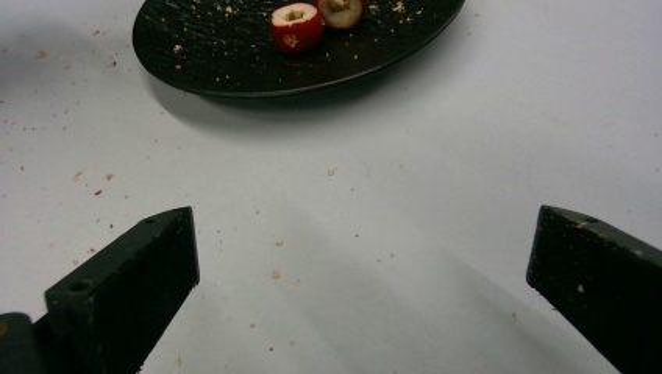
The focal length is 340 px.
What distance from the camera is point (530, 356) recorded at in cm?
10.3

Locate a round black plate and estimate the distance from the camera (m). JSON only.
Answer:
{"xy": [188, 53], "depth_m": 0.199}

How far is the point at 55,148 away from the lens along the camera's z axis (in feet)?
0.625

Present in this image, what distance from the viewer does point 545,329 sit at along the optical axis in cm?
10.7

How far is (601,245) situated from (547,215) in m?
0.013

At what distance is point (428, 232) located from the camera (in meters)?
0.131

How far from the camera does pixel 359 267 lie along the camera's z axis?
127 millimetres

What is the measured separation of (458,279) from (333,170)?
0.069 meters

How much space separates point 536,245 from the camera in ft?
0.265

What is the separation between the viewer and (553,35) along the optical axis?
0.622ft

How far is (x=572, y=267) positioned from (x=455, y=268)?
2.05 inches

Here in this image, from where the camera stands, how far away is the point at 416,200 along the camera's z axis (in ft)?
0.461

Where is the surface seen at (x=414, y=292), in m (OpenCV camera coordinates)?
(0.030, 0.037, 0.119)

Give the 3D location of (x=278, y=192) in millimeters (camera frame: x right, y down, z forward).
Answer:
(-23, 3, 152)

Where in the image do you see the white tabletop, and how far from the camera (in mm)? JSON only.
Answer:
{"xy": [391, 179], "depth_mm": 148}

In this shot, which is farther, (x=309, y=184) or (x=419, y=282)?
(x=309, y=184)

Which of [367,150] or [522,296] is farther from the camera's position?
[367,150]

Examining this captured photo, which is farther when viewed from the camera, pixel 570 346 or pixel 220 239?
pixel 220 239

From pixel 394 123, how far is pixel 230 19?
141mm
